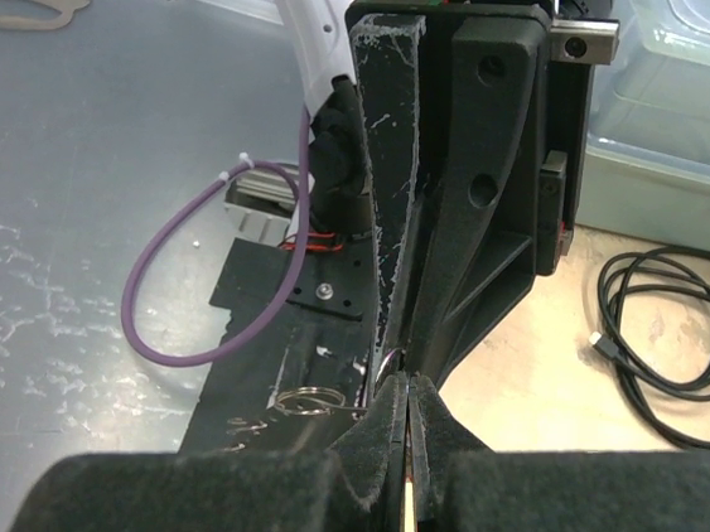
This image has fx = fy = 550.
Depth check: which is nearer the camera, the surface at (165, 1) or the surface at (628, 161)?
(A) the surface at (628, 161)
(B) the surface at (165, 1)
(A) the surface at (628, 161)
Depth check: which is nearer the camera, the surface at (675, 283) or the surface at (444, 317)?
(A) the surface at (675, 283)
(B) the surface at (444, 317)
(B) the surface at (444, 317)
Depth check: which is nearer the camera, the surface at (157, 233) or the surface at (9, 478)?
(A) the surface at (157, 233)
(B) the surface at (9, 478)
(B) the surface at (9, 478)
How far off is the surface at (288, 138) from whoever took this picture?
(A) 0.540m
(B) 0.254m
(A) 0.540m
